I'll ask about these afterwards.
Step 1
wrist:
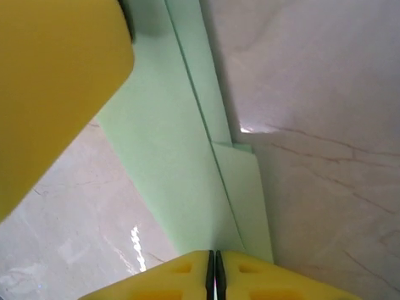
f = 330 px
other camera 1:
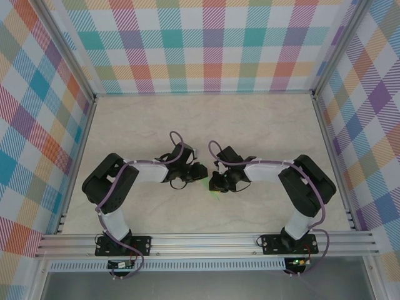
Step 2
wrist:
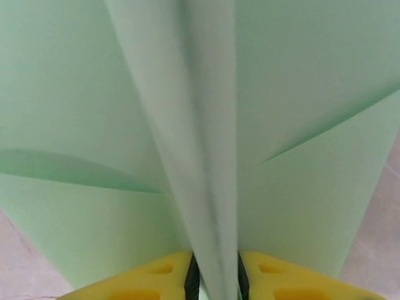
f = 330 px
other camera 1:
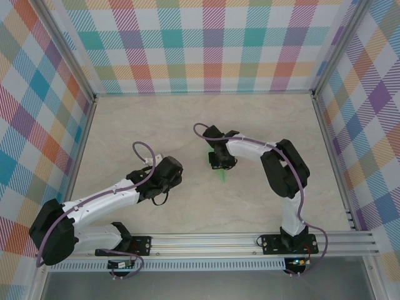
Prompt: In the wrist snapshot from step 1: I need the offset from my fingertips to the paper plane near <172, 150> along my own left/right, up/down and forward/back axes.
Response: 1.1 cm to the left, then 3.2 cm up, then 0.9 cm forward

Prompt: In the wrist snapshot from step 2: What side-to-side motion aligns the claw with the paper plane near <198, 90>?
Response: 0.5 cm to the left

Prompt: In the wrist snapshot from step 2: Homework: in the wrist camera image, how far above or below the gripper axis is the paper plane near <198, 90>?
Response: 4.7 cm up

